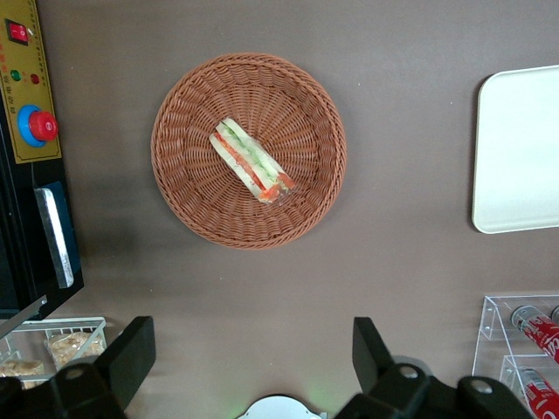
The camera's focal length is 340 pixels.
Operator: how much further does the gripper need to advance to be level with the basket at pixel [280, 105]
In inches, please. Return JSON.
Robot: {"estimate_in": 15.4}
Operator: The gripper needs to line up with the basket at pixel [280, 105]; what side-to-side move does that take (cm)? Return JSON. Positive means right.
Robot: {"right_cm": 1.3}
